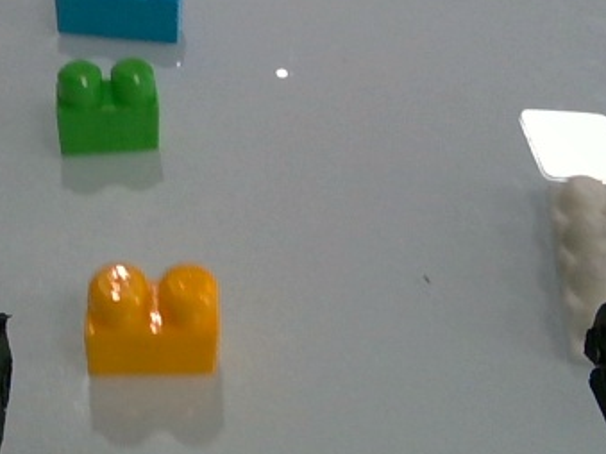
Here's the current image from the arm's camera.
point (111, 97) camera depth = 44.3cm.
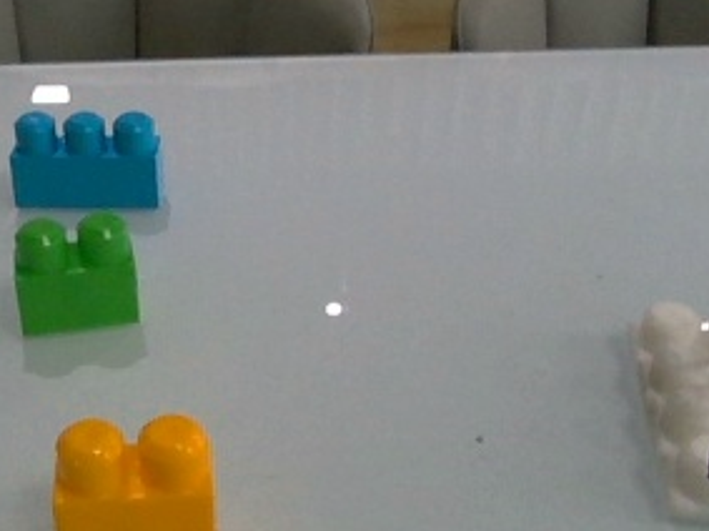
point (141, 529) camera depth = 38.9cm.
